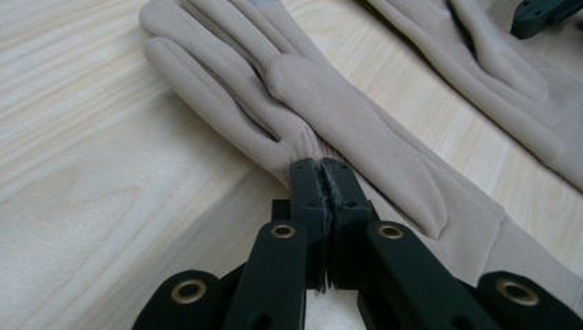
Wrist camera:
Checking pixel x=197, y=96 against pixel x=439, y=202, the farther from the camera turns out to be pixel x=439, y=202.
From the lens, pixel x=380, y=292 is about 0.067 metres away.
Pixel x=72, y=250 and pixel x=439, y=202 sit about 0.144 metres from each other.
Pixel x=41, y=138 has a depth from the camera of 0.112 metres.
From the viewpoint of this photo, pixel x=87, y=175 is 0.112 metres away.
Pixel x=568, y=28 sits 0.273 metres from the camera.
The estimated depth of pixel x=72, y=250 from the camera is 0.101 metres.
